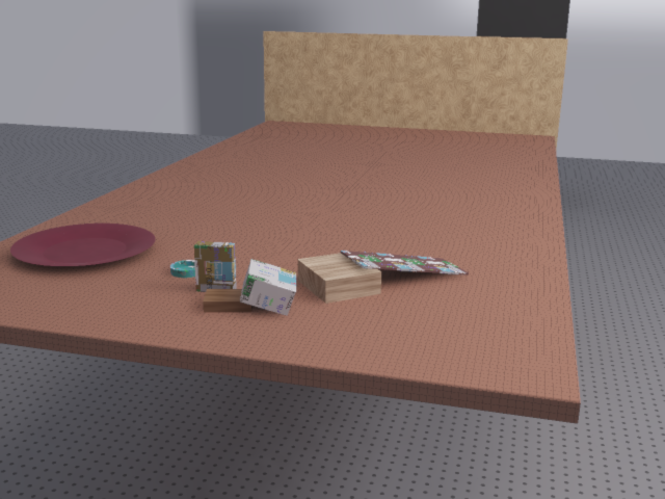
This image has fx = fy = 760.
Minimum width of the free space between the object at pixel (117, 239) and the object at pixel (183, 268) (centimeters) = 7.2
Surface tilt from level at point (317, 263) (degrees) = 0
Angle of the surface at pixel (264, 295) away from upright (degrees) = 0
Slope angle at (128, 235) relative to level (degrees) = 15
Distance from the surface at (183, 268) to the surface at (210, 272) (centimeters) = 12.0
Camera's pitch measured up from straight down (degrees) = 71
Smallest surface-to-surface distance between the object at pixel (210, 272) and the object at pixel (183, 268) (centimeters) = 4.8
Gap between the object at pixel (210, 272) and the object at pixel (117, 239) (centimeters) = 16.1
